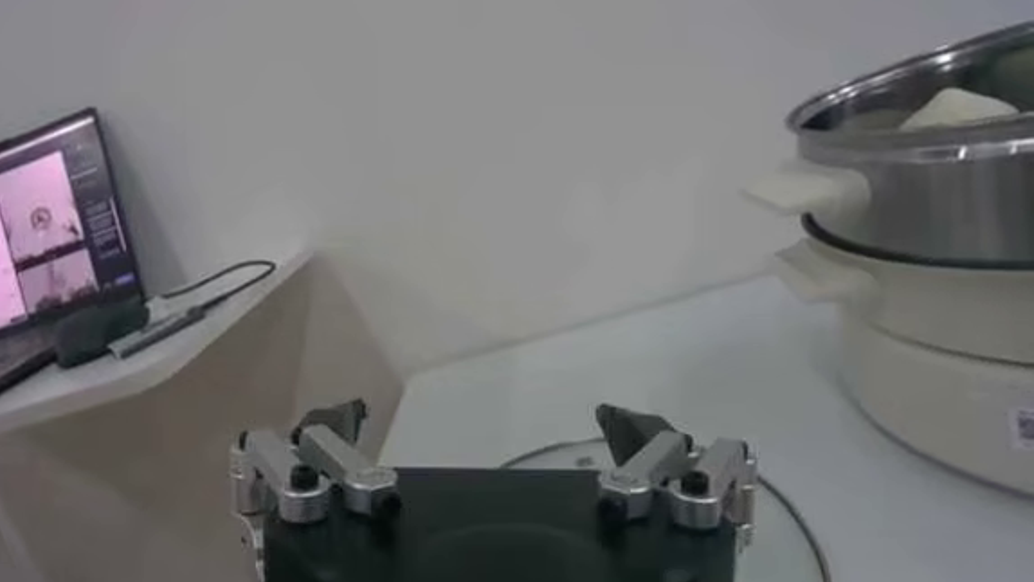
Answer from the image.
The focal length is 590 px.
How far off is the cream handle at pixel (820,280) from whoever took this picture? Give it in meters. Format: JSON
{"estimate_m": 0.378}
0.02 meters of clearance, enough for the cream handle at pixel (820,280)? Format: JSON
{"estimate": false}
Let me know the depth of the laptop at pixel (2,226). Give it in meters. Format: JSON
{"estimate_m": 0.754}
What's the overall length of the cream handle at pixel (820,280)? Give it in meters. Format: JSON
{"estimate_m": 0.071}
